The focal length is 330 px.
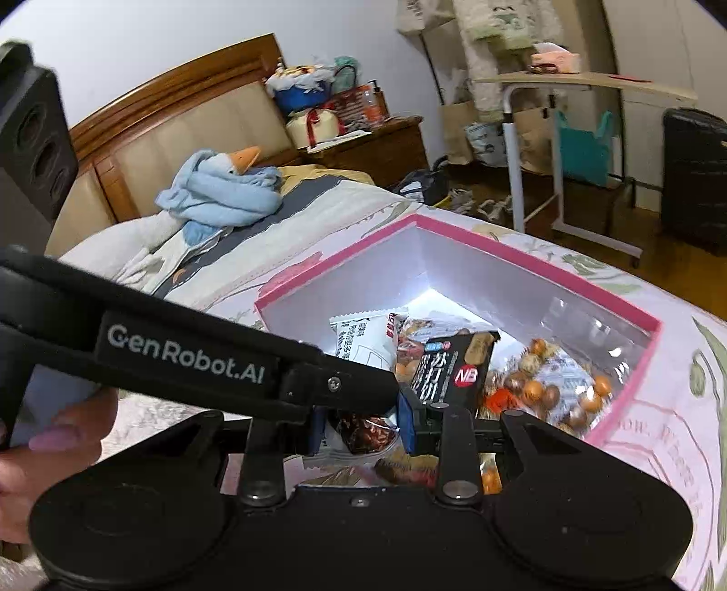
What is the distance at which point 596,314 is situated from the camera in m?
0.21

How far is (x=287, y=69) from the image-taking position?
40.27 inches

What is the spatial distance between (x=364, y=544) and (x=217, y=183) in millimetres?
967

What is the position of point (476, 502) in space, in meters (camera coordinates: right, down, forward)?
(0.021, 0.034, 0.053)

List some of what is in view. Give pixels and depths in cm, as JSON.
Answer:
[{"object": "white rolling table", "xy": [586, 79], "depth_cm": 48.9}, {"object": "black NB cracker pack", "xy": [450, 364], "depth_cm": 23.5}, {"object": "blue plush goose", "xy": [218, 191], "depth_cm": 83.0}]

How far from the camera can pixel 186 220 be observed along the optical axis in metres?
0.87

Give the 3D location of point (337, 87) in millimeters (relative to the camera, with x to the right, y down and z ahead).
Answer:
(-93, -952, 1181)

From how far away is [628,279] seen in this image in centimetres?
34.1

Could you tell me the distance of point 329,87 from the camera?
3.696ft

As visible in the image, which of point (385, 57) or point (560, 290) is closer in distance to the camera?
point (560, 290)

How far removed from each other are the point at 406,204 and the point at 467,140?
3.544 feet

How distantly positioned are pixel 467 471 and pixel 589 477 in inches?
1.06

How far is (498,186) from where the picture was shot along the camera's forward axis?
1.54 meters

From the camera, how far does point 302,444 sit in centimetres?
9.5

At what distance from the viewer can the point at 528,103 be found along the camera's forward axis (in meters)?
1.12

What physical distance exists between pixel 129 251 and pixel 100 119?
0.59 metres

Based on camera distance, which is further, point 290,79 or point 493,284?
point 290,79

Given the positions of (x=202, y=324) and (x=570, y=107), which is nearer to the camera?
(x=202, y=324)
